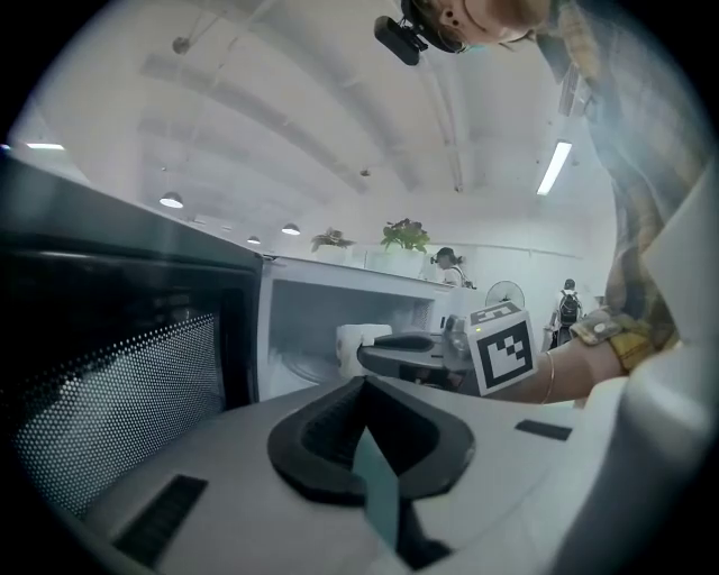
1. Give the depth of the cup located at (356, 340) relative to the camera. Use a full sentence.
The estimated depth of the cup located at (356, 340) from the camera is 0.24 m.
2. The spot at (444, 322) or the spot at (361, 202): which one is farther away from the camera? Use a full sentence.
Out of the spot at (444, 322) and the spot at (361, 202), the one further from the camera is the spot at (361, 202).
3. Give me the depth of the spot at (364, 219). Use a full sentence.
The distance from the camera to the spot at (364, 219) is 4.35 m.
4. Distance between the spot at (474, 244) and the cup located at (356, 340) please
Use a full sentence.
The estimated distance from the cup located at (356, 340) to the spot at (474, 244) is 3.76 m.
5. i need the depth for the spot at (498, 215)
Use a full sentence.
The distance between the lens and the spot at (498, 215) is 2.75 m.
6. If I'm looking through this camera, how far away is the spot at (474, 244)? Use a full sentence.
From the viewpoint of this photo, the spot at (474, 244) is 3.03 m away.
